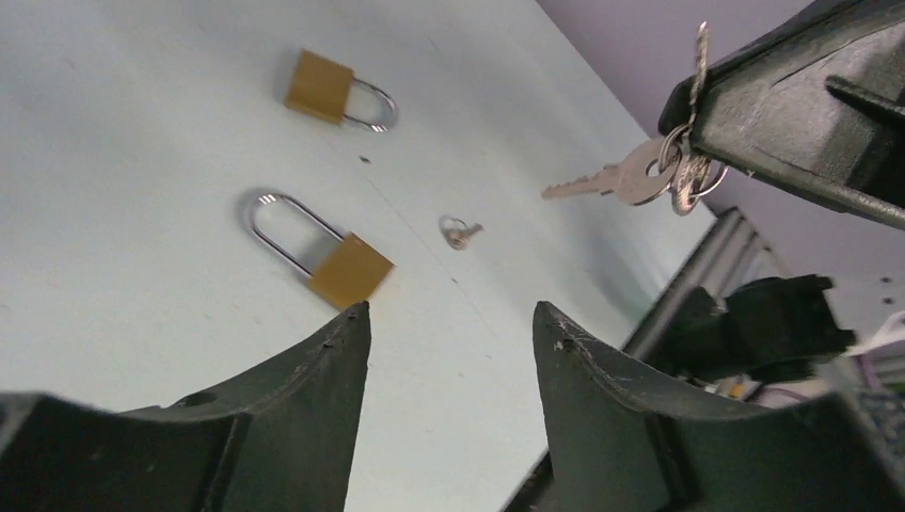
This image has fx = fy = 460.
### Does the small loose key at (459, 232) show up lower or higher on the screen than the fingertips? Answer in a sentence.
In the 2D image, the small loose key at (459, 232) appears higher than the fingertips.

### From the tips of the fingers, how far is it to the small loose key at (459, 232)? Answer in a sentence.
It measures 28.3cm.

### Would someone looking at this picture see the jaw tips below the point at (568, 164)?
Yes.

